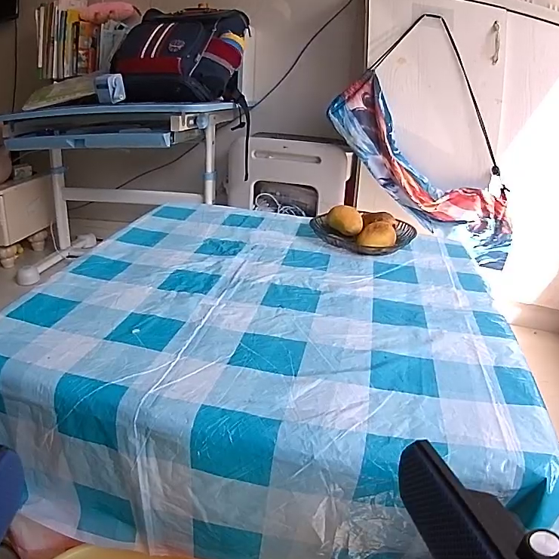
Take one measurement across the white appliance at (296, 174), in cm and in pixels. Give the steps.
True size ≈ 34.9 cm
Edge pixels: (229, 168), (347, 180)
Apparent size = √((347 - 229)² + (180 - 168)²) = 119 px
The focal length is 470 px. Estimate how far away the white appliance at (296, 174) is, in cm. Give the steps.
Distance from the camera = focal length · true size / apparent size = 470 · 34.9 / 119 = 137.8 cm
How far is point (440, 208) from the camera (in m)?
1.135
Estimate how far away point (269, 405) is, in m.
0.310
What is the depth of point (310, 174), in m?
1.278
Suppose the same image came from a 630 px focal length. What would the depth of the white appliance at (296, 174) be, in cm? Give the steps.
Distance from the camera = focal length · true size / apparent size = 630 · 34.9 / 119 = 184.8 cm
